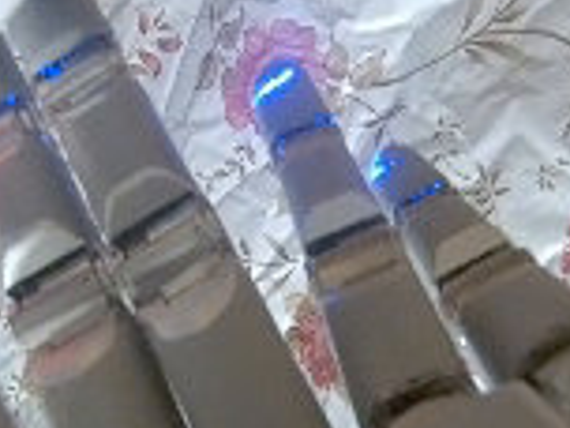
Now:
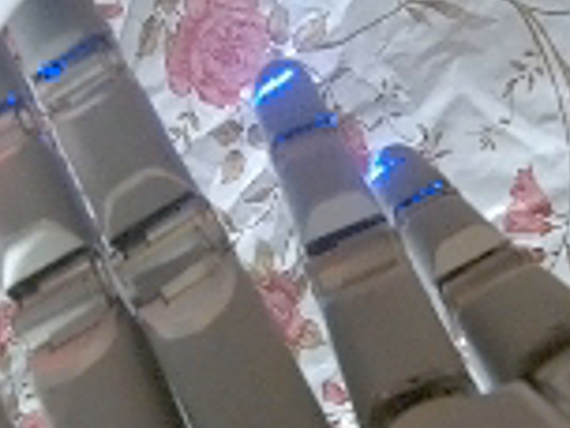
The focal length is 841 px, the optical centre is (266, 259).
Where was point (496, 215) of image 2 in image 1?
[549, 250]
